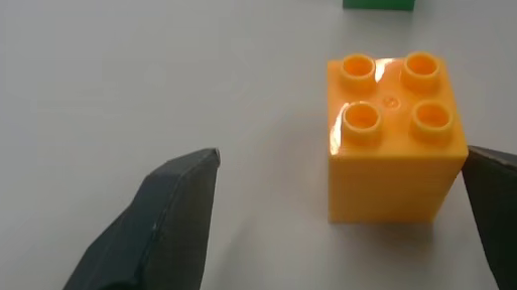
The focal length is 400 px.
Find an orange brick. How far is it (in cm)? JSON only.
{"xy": [397, 139], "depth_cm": 8.9}
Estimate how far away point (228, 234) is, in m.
0.11
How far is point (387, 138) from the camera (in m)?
0.09
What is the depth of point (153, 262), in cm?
6.0
